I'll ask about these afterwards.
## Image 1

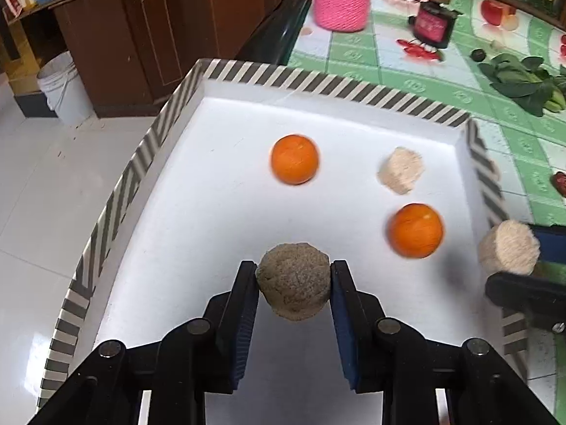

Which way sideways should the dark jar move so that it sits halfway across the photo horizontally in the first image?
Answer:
left
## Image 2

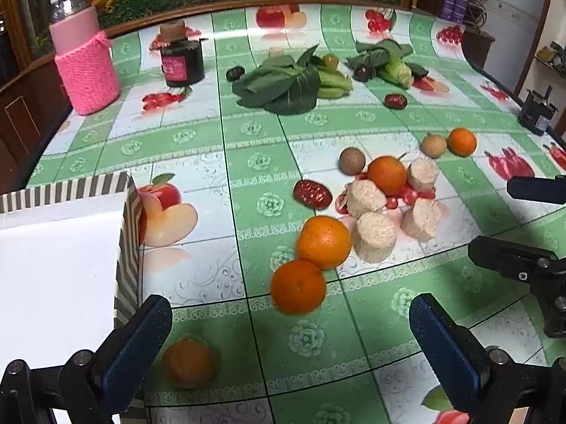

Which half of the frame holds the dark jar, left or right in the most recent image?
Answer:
left
